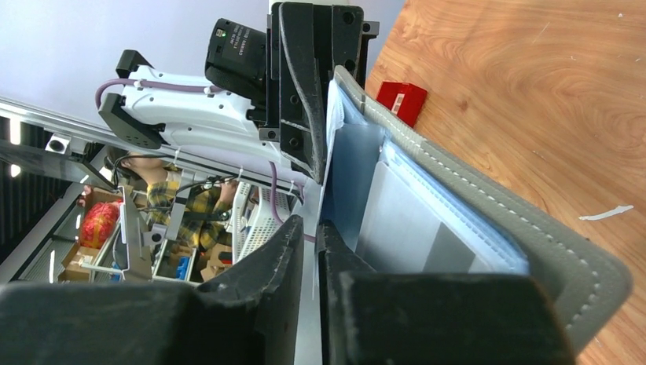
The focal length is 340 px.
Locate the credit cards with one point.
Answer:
[406, 231]

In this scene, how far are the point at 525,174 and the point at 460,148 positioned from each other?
0.097 meters

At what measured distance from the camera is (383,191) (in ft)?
0.401

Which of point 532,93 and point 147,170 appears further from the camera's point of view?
point 147,170

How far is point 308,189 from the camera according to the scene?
88.6 centimetres

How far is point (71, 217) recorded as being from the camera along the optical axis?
444.6cm

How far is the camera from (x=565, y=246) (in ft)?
0.211

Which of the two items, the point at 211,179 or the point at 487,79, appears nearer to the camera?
the point at 487,79

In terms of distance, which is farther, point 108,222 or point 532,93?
point 108,222

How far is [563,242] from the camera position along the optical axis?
6.5 cm

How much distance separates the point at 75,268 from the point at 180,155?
4127mm

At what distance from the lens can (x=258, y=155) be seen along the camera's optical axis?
0.505m

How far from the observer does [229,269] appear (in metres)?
0.088

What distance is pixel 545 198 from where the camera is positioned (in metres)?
0.279

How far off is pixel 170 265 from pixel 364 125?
449.0 centimetres

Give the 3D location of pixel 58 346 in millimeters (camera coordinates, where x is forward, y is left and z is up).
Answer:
(30, 24, -15)

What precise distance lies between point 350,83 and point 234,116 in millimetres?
255

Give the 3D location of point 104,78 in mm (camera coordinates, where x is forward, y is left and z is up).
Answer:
(717, 468, 224)
